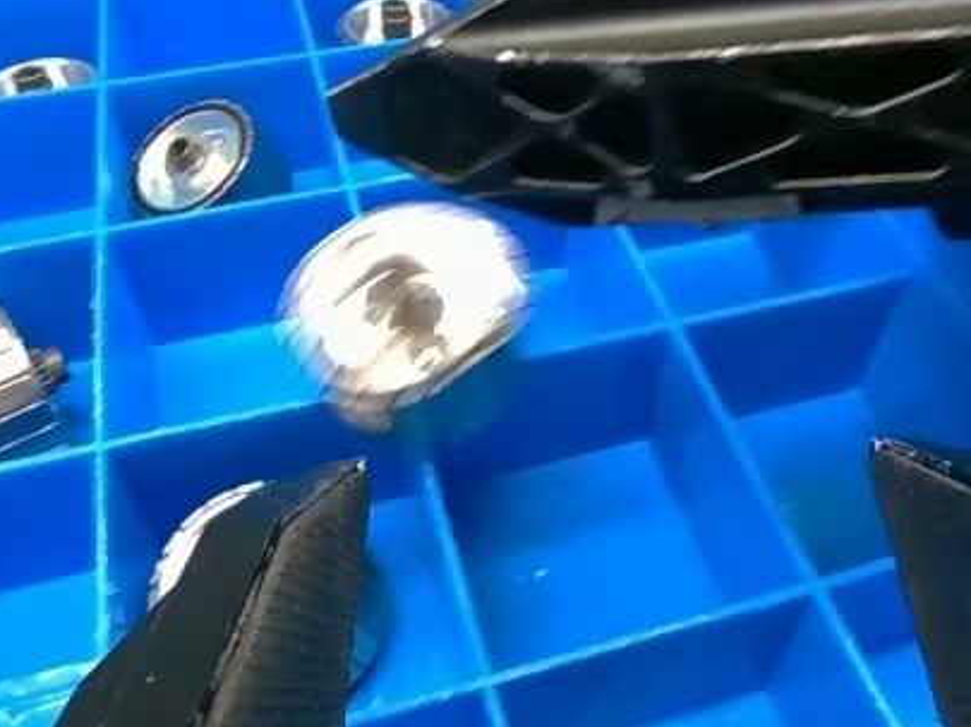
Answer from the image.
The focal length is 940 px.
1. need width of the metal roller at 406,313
approx. 0.043 meters
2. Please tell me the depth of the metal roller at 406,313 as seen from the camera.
approx. 0.161 meters
